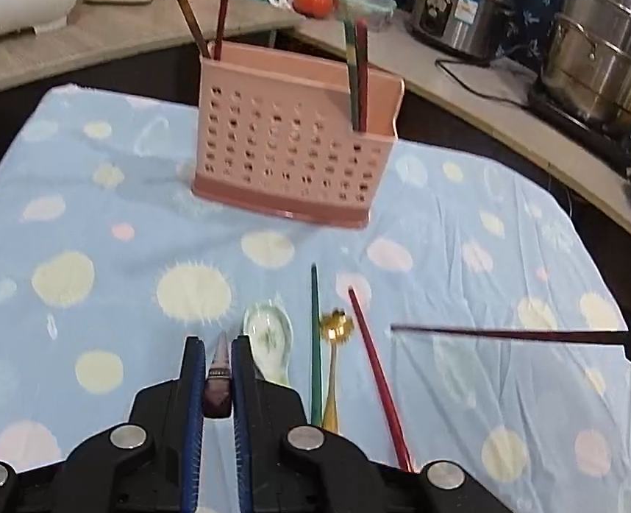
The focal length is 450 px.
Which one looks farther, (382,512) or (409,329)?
(409,329)

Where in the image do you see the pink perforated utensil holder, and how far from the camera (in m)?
(294, 140), 0.402 m

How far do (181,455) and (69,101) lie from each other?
558mm

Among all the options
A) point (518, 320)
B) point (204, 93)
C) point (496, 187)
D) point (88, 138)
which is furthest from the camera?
point (496, 187)

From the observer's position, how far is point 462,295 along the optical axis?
0.43m

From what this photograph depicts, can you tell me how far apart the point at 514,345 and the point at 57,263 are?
0.42 meters

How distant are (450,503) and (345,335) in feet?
0.99

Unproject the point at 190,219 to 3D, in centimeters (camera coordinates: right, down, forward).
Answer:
(-11.8, -3.5, 41.9)

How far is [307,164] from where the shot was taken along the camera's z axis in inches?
16.65

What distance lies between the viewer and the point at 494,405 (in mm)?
349

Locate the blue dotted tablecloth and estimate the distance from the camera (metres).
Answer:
(69, 342), 0.287 metres

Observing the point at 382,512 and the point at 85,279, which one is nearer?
the point at 382,512

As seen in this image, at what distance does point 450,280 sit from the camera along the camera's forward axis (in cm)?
44.6

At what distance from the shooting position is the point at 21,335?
0.28 meters

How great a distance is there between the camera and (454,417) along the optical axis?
333mm

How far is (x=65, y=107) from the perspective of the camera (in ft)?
1.57

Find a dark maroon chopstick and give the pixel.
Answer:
[218, 364]

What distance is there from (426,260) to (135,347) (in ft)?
0.96

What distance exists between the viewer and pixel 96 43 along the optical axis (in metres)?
0.56

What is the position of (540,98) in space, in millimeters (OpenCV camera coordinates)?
(492, -315, 836)
